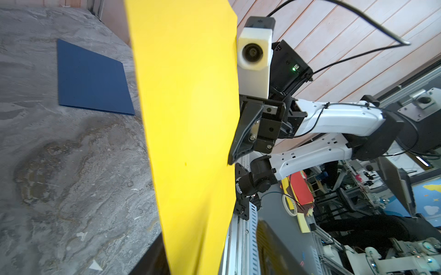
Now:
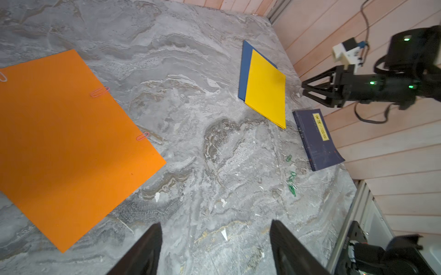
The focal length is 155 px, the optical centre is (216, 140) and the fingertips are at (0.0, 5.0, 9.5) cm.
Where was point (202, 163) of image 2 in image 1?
[22, 214]
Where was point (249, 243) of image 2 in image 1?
[135, 250]
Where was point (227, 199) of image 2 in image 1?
[87, 229]
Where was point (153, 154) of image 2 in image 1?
out of view
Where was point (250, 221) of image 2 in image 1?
[130, 229]
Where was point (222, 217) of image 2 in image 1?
[86, 251]
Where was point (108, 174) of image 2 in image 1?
out of view
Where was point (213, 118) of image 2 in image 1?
[26, 150]
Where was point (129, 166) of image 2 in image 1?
out of view
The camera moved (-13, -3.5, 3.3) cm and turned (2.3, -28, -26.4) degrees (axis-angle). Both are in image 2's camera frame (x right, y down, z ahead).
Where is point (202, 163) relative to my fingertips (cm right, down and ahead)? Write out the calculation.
Same point in image 1: (22, 214)
Lens distortion: small
Corrected for the turn = (22, 214) rotated by (-2.3, 28, 26.4) degrees = (139, 145)
Shift in x = 139 - 202 = -63 px
Pixels from centre = 139 - 216 = -77 px
Depth = (focal length · move right - pixels from centre · move ahead) / shift = (155 · (-13) - (-77) · 3.3) / (-63) = (-2015 - (-254.1)) / (-63) = -1760.9 / (-63) = 28.0 cm
Right of the camera ≈ -2.7 cm
Down from the camera ≈ 3.9 cm
Offset = (right, down, depth) - fingertips = (-2.7, 3.9, 28.0) - (0.0, 5.0, 9.5) = (-2.7, -1.1, 18.5) cm
Is that point where the fingertips would close? no
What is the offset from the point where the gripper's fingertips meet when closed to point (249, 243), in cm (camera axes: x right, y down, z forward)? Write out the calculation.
Same point in image 1: (135, 250)
Lens distortion: small
Corrected for the turn = (135, 250) rotated by (-2.3, 28, 26.4) degrees = (180, 214)
Shift in x = 180 - 249 = -69 px
Pixels from centre = 180 - 216 = -36 px
Depth = (focal length · move right - pixels from centre · move ahead) / shift = (155 · (-13) - (-36) · 3.3) / (-69) = (-2015 - (-118.8)) / (-69) = -1896.2 / (-69) = 27.5 cm
Right of the camera ≈ 5.8 cm
Down from the camera ≈ 17.1 cm
Offset = (right, down, depth) - fingertips = (5.8, 17.1, 27.5) - (0.0, 5.0, 9.5) = (5.8, 12.1, 18.0) cm
Is that point where the fingertips would close? no
